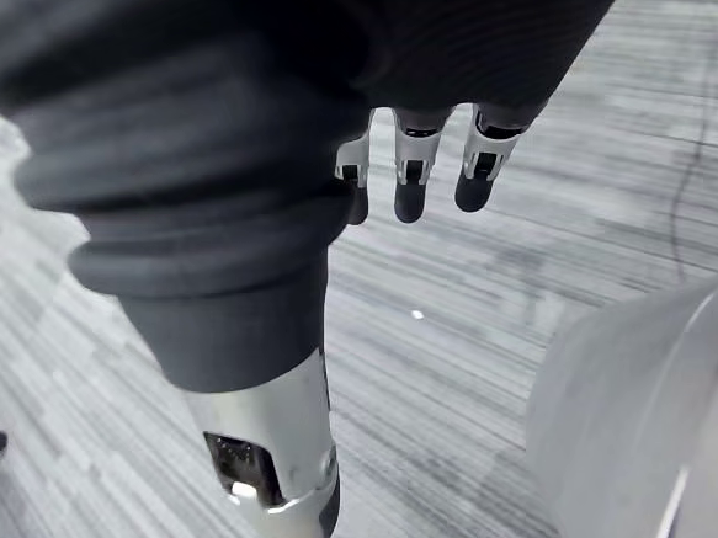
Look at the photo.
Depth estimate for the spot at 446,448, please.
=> The depth is 54 cm.
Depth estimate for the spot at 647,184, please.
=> The depth is 54 cm.
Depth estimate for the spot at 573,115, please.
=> The depth is 62 cm.
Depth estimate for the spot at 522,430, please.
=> The depth is 51 cm.
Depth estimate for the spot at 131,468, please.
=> The depth is 75 cm.
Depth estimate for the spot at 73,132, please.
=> The depth is 5 cm.
